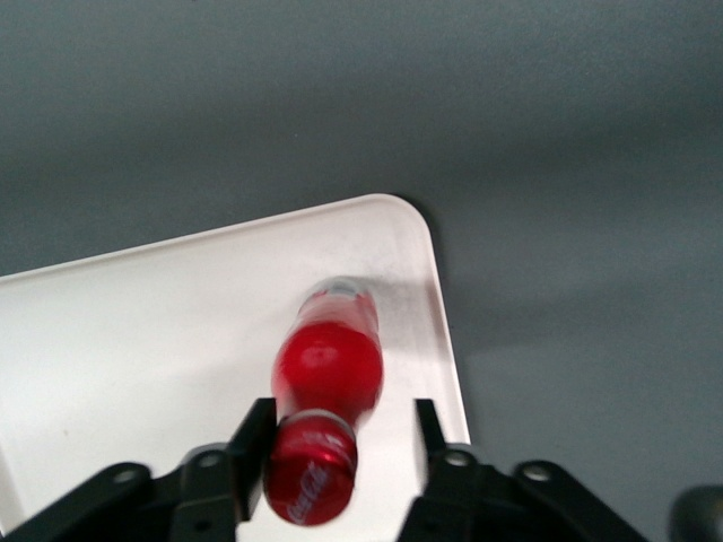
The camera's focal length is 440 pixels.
what is distance of point 346,223 to the camera
approx. 29.3 centimeters
need distance the tray @ 136,340 to point 70,307
approx. 5.4 centimeters
I want to know how far the tray @ 136,340 is from the camera.
approx. 31.6 centimeters
How far from the camera would you say point 703,186 is?
approx. 27.5 centimeters
Looking at this photo, what's the depth of point 134,78?
approx. 28.7 centimeters
Please tell me the depth of point 70,307 as seen from the camera.
approx. 31.5 centimeters
Guess how far point 393,193 is from the lens.
approx. 28.8 centimeters
